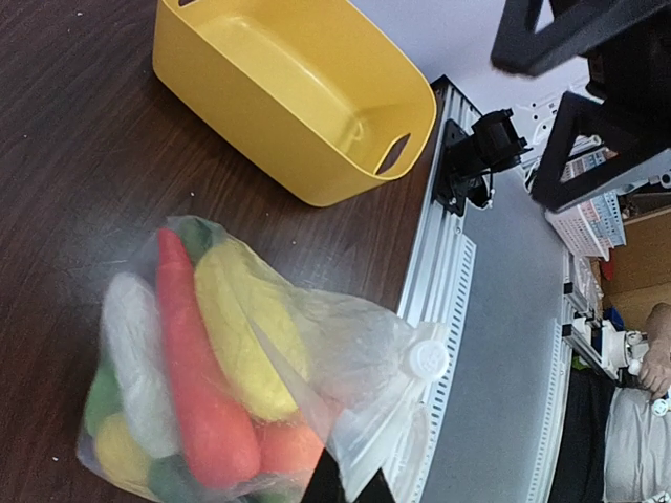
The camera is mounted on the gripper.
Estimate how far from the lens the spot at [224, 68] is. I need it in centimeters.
About 25.4 centimeters
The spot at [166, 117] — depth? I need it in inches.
About 12.6 inches
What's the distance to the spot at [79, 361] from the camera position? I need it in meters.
About 0.232 meters
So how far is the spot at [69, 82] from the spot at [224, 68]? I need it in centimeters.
About 19.2 centimeters
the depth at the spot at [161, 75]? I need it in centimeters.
About 30.1 centimeters
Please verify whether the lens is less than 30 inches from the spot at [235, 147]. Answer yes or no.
Yes
